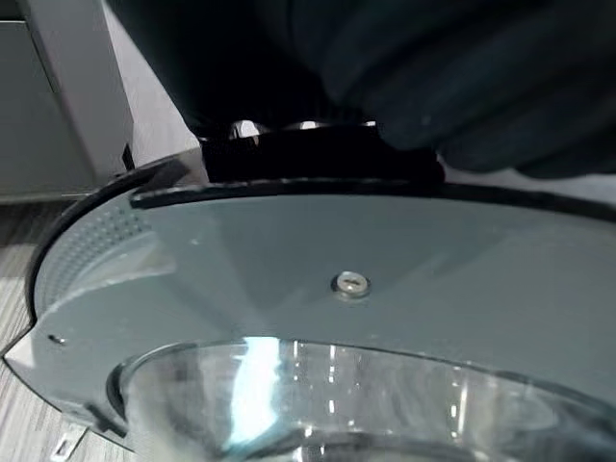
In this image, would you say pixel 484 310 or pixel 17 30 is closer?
pixel 484 310

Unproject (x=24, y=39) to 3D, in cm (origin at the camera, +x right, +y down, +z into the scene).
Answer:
(-42.7, -30.9, 43.0)

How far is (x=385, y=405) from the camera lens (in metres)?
0.083

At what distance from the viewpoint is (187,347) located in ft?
0.283

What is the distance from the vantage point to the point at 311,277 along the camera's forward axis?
67 mm

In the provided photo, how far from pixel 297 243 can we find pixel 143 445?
10.8 centimetres

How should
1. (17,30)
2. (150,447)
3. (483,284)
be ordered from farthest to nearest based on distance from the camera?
(17,30), (150,447), (483,284)

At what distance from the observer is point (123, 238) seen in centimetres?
7.4

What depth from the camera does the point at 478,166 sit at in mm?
55

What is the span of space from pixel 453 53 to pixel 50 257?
0.109m

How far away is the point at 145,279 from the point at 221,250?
0.023 m

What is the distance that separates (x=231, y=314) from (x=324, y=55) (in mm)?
60

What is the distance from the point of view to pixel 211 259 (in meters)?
0.069

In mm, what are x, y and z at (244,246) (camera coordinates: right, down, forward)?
(-15, -1, 66)

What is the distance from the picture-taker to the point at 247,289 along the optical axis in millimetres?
71

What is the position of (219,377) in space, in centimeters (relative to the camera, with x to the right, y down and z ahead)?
(-2.8, 3.7, 8.8)

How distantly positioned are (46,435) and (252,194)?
0.674 metres

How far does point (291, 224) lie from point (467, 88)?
0.038 m

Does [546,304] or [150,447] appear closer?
[546,304]

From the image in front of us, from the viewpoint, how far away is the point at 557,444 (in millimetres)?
77

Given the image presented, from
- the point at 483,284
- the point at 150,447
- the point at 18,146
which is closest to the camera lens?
the point at 483,284

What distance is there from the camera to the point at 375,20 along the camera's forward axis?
4.5 centimetres
